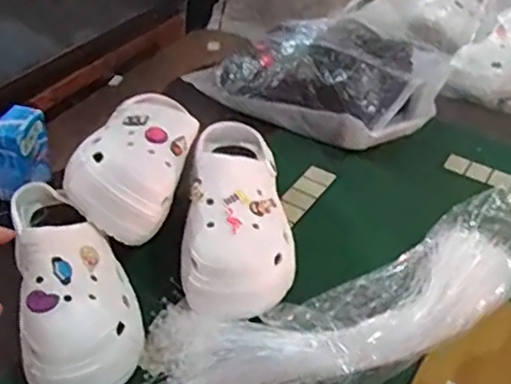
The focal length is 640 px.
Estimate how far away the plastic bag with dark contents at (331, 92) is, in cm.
99.5
